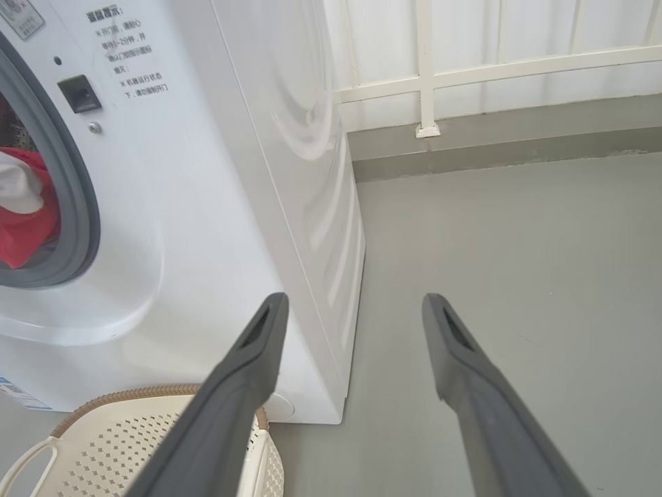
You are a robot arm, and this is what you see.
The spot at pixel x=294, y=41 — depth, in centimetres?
34.9 centimetres.
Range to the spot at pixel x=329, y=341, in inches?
16.0 inches.
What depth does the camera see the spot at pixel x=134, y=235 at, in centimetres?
29.7 centimetres.
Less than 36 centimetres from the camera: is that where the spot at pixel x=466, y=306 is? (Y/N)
N.
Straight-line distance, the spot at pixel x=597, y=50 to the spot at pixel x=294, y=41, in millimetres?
939 millimetres.
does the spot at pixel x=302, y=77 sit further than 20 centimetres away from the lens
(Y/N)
Y.
